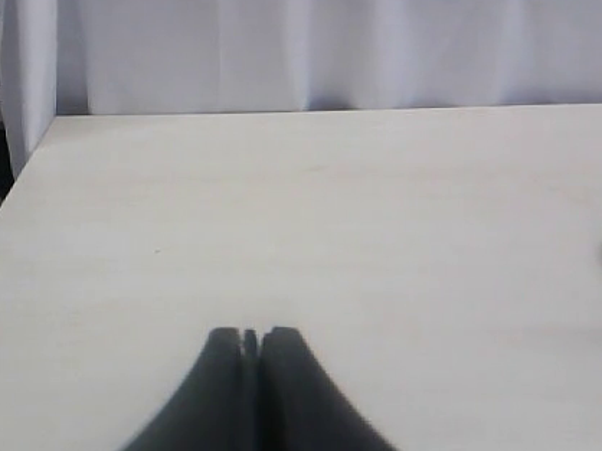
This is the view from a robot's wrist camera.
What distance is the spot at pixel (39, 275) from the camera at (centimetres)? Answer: ~51.3 cm.
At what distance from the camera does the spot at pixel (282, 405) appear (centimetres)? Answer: ~9.0 cm.
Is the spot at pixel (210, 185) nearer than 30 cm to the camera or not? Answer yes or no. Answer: No.
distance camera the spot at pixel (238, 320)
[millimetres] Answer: ~470 mm.
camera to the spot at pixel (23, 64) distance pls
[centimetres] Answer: ~66.7 cm.
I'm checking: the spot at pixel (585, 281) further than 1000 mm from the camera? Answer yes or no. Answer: No.
